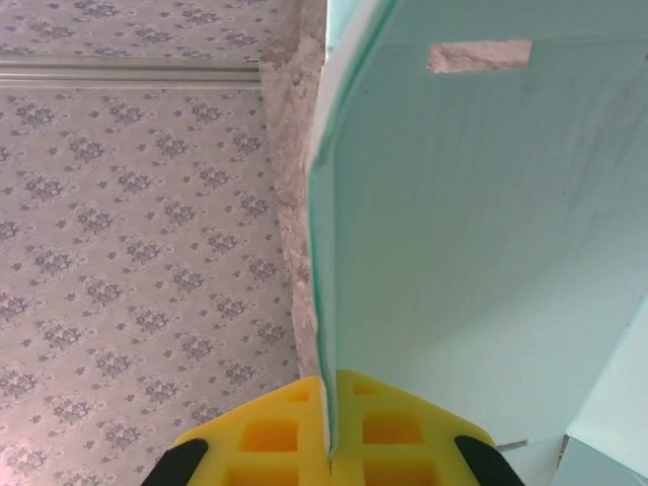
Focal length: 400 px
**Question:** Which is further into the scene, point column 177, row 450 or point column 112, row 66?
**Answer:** The farther one is point column 112, row 66.

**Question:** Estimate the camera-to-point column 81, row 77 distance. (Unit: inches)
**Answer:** That's 24.3 inches.

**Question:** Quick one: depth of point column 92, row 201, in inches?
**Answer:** Roughly 24.6 inches from the viewpoint.

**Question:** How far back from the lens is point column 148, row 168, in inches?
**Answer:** Its depth is about 25.7 inches.

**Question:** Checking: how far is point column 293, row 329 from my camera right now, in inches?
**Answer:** Somewhere near 28.0 inches.

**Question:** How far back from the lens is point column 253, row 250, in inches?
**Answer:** Around 27.4 inches.

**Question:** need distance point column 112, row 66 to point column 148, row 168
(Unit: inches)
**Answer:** Looks like 6.6 inches.

